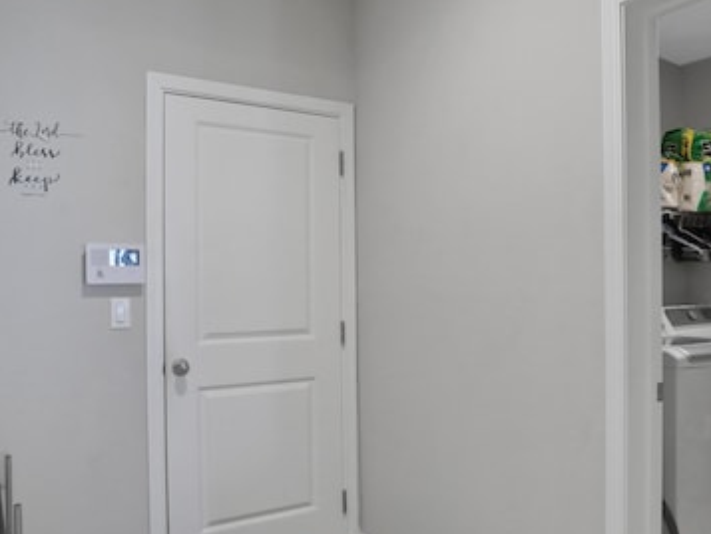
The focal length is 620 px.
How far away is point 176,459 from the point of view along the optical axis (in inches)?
103

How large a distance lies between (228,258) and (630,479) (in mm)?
1808

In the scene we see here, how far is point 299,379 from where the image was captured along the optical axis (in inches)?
114

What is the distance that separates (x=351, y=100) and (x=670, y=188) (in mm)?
1855

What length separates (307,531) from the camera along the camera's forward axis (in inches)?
113

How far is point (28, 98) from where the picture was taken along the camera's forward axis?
240 centimetres

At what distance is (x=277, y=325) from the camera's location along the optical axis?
286cm

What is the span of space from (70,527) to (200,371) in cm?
74

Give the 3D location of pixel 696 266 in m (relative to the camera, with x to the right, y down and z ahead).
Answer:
(2.33, -0.01, 4.10)

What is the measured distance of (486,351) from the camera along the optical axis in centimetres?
227

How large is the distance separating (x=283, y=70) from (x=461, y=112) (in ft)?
3.09

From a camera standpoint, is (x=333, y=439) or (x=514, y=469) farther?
(x=333, y=439)

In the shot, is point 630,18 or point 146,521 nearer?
point 630,18

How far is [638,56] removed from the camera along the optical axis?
70.5 inches

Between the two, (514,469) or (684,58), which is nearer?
(514,469)

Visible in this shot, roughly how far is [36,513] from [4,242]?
101 centimetres

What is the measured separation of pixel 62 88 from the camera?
2.45m

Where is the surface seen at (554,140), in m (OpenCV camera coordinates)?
(0.65, -0.41, 1.98)

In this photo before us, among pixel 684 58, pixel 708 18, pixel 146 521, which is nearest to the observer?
pixel 146 521

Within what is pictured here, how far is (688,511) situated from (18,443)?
282 cm

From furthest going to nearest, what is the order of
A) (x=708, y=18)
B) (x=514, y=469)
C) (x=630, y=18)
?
(x=708, y=18), (x=514, y=469), (x=630, y=18)

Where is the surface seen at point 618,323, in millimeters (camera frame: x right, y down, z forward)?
(763, 164, 1752)

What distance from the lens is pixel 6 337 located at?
7.65 ft
